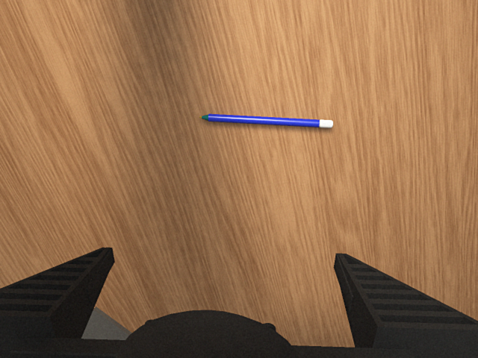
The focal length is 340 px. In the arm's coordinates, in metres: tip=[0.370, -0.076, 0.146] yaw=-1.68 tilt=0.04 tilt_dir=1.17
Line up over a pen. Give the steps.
Pen: pixel (268, 121)
Going straight down, the gripper lands at: (246, 132)
Gap right in the image ≈ 0.022 m
Gap up in the image ≈ 0.013 m
Image right, in the arm's axes = (cos(yaw), sin(yaw)) = (cos(-1.68), sin(-1.68)) = (-0.109, -0.994)
Image up, in the arm's axes = (-sin(yaw), cos(yaw)) = (0.994, -0.109)
Move = gap right * image right + gap up * image up = 0.022 * (-0.109, -0.994) + 0.013 * (0.994, -0.109) = (0.011, -0.023) m
Target = tip + move = (0.370, -0.076) + (0.011, -0.023) = (0.381, -0.099) m
Length of the move = sqrt(0.011^2 + (-0.023)^2) = 0.025 m
Lined up before moving (within 0.02 m)? 0.025 >= 0.02, so no
